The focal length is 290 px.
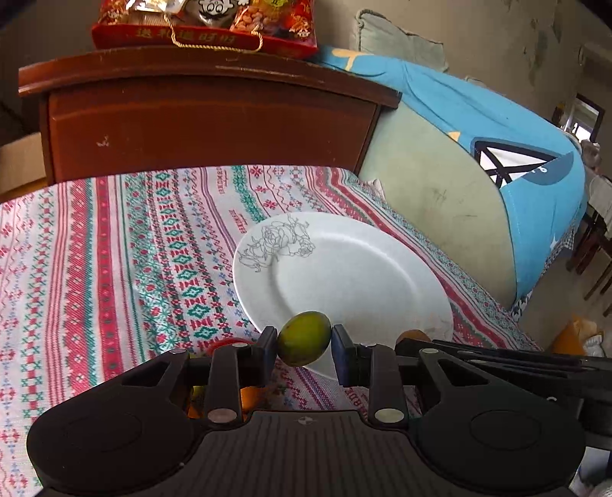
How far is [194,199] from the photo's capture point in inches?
11.29

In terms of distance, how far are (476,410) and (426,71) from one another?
44.6cm

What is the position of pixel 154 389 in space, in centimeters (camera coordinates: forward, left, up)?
(6.5, 4.3, -3.5)

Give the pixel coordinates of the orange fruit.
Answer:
(413,337)

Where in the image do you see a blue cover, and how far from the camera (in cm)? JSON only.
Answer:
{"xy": [497, 152], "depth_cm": 27.4}

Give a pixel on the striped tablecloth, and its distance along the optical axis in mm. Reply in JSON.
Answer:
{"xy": [114, 267], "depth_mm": 195}

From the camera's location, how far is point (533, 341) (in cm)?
25.5

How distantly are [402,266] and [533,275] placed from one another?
0.609 ft

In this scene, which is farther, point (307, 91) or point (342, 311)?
point (307, 91)

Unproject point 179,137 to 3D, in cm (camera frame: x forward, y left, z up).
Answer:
(26.6, 14.0, 13.7)

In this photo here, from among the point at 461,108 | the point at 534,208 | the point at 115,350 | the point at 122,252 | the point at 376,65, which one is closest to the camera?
the point at 115,350

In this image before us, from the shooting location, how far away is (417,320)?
238 mm

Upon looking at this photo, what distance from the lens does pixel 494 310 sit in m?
0.284

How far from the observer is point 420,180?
382 mm

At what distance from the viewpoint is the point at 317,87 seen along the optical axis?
0.297 metres

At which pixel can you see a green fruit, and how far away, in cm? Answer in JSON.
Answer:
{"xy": [305, 338], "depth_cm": 13.9}

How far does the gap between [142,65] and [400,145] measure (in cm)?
36.5

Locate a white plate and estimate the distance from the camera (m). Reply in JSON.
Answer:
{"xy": [355, 267], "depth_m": 0.276}

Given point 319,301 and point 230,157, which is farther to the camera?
point 230,157

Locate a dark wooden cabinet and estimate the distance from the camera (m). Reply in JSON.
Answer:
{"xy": [210, 126], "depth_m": 0.277}

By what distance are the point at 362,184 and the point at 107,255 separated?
36.9 centimetres

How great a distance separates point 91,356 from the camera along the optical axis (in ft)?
0.450

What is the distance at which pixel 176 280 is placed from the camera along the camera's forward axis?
20.6 centimetres
